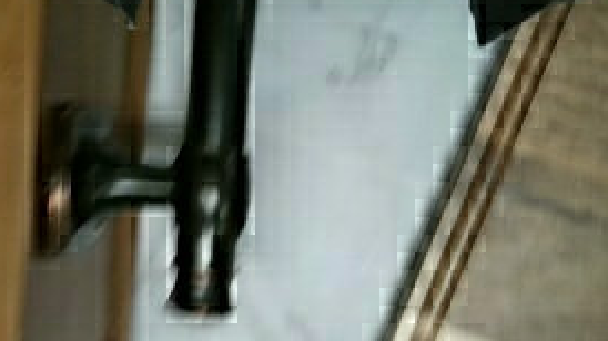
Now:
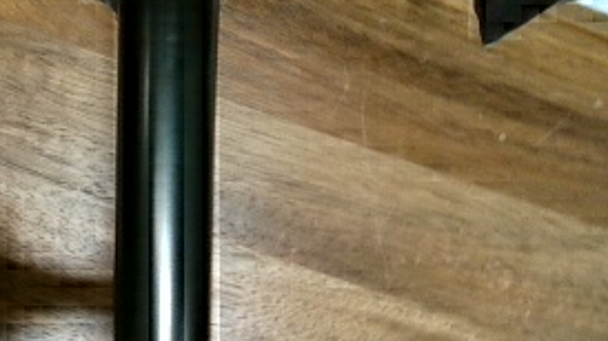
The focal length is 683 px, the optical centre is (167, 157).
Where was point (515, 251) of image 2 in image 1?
out of view
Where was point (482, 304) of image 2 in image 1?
out of view
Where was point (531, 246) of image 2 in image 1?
out of view
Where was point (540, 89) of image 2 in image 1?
out of view
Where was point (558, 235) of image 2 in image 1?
out of view
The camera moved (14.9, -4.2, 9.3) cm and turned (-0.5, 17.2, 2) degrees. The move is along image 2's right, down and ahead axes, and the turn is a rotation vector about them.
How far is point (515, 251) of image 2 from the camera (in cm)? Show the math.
In image 1: out of view, so can't triangulate
Depth ≈ 22.0 cm
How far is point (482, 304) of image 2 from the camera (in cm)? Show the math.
In image 1: out of view, so can't triangulate
Depth ≈ 22.0 cm
